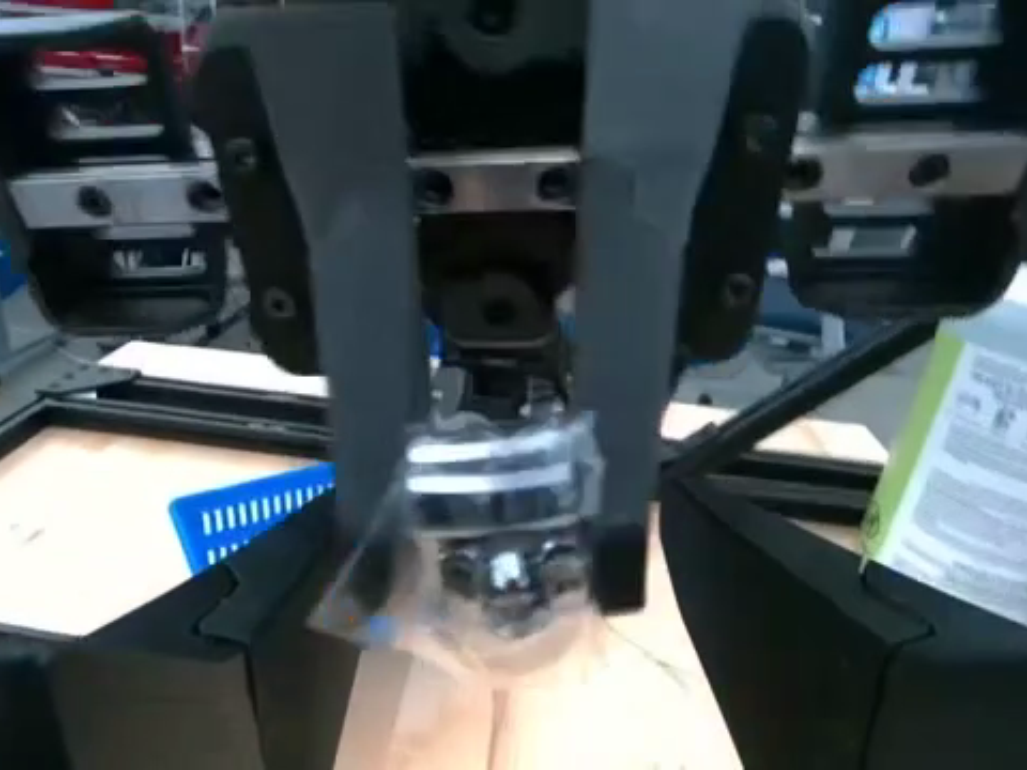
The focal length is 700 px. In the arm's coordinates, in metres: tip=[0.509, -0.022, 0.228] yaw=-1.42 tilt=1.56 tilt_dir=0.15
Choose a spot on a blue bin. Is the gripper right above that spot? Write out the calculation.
Blue bin: at (221, 516)
Going straight down, the gripper lands at: (525, 511)
Gap right in the picture ≈ -0.134 m
Gap up in the picture ≈ 0.257 m
Picture right, in the arm's axes = (cos(yaw), sin(yaw)) = (cos(-1.42), sin(-1.42)) = (0.150, -0.989)
Picture up, in the arm's axes = (-sin(yaw), cos(yaw)) = (0.989, 0.150)
Move = gap right · picture right + gap up · picture up = -0.134 · (0.150, -0.989) + 0.257 · (0.989, 0.150) = (0.234, 0.171) m
Goal = tip + move = (0.509, -0.022) + (0.234, 0.171) = (0.743, 0.149) m
Length of the move = √(0.234² + 0.171²) = 0.290 m
Lined up (within 0.02 m)? 0.290 ≥ 0.02, so no
